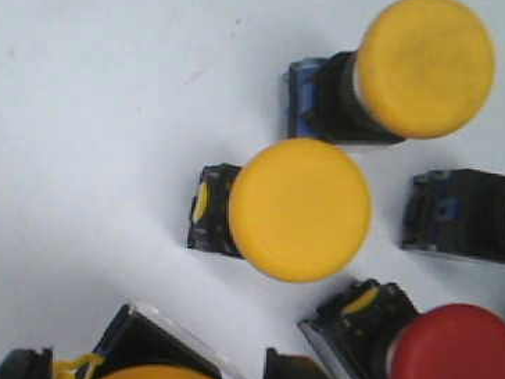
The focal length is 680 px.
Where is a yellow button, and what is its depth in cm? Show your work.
Location: (301, 197)
Endpoints: (299, 139), (299, 281)
Span in pixels = 281 - 139 = 142 px
Real span ~ 3.8 cm
Distance = focal length * real span / span in pixels = 680 * 3.8 / 142 = 18.2 cm
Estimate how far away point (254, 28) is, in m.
0.255
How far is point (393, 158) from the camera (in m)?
0.262
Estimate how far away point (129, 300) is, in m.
0.251
